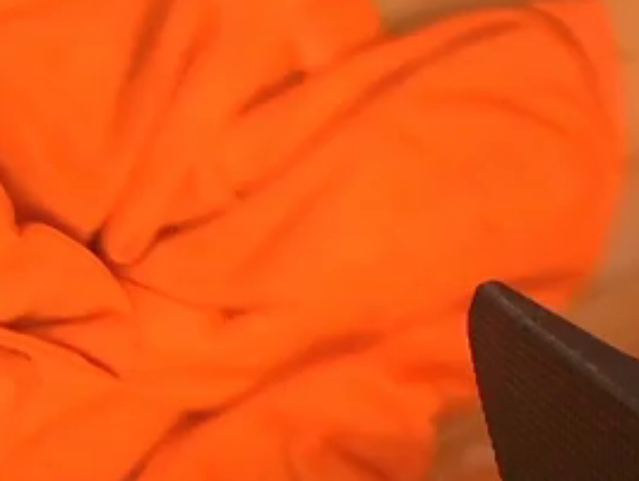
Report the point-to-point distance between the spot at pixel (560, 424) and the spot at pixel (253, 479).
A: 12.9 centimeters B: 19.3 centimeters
B
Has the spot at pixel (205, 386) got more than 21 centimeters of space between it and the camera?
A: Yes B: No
A
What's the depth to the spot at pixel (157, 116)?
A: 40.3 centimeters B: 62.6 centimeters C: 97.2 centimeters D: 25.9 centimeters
D
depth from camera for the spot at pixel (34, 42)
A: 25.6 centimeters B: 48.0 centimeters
A
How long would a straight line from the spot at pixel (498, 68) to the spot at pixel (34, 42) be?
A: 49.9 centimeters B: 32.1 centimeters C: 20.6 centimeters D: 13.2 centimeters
D
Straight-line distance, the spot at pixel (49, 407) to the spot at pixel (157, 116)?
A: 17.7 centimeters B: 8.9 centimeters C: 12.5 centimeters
B
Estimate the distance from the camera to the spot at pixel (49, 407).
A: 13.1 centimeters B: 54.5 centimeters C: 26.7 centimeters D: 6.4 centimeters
C
